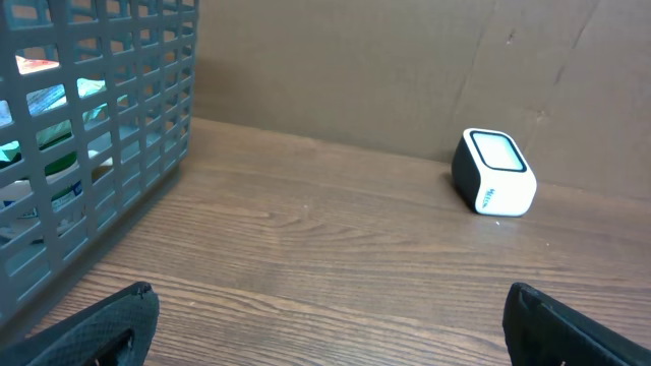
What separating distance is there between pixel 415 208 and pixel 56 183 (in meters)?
0.400

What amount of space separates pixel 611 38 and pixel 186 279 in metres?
0.682

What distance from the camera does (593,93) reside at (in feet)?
1.794

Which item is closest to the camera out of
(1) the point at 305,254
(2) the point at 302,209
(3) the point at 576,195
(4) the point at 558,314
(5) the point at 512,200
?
(4) the point at 558,314

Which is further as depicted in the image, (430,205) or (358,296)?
(430,205)

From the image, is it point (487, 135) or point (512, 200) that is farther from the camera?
point (487, 135)

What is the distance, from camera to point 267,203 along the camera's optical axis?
0.427m

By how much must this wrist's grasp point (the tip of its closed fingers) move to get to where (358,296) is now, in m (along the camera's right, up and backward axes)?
(0.031, -0.074, -0.221)

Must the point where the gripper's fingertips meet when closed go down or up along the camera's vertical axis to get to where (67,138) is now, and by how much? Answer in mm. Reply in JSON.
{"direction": "up", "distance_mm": 63}

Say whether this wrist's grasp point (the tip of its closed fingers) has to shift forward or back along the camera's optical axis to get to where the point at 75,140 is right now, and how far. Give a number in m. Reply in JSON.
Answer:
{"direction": "forward", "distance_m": 0.122}

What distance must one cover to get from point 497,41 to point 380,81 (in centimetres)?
19.5

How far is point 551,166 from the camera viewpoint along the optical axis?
61.6cm

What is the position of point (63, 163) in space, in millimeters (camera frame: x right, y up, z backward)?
(-181, 14, -224)

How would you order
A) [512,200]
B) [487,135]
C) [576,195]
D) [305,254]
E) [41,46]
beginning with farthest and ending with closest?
[576,195]
[487,135]
[512,200]
[305,254]
[41,46]

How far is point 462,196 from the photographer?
524 mm

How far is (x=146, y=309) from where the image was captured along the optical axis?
0.298 ft

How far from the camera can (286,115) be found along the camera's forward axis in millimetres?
634

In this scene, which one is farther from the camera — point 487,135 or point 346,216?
point 487,135

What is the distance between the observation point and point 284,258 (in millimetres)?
345

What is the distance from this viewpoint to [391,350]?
27.2cm

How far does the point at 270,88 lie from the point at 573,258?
0.540m

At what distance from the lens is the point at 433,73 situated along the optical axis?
56.3 cm

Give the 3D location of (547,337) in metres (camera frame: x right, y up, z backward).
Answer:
(0.045, -0.031, -0.067)

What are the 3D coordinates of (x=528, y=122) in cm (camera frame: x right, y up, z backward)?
(35.9, 11.0, -58.3)

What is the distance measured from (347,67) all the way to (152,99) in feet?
1.192

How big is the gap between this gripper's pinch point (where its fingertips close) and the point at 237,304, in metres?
0.219

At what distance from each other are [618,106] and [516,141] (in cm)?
16.4
